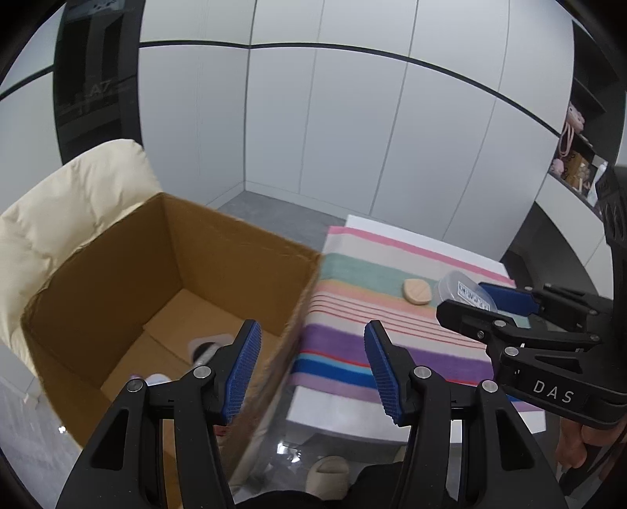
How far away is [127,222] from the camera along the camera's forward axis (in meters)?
0.264

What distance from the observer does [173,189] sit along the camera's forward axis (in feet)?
3.353

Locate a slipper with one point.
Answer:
[327, 472]

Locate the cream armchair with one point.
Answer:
[75,196]

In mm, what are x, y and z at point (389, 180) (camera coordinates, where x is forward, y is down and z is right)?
(1219, -467, 428)

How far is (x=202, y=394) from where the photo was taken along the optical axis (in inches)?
2.55

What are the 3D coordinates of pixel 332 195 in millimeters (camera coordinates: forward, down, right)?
(1421, -421, 128)

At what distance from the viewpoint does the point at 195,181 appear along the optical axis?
1154 mm

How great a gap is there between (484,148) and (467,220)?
433 mm

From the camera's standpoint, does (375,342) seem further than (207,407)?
Yes

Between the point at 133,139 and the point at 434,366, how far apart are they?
1.200 m

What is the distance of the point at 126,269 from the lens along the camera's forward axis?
0.288 metres

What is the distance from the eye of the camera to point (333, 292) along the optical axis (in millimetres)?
449

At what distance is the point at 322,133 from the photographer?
1.194m

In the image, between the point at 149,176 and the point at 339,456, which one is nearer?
the point at 149,176

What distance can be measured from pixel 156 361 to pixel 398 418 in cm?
40.9

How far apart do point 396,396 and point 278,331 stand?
1.168 ft

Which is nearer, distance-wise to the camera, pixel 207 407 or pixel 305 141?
pixel 207 407

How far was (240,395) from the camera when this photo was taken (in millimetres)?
80

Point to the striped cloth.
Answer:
[392, 333]
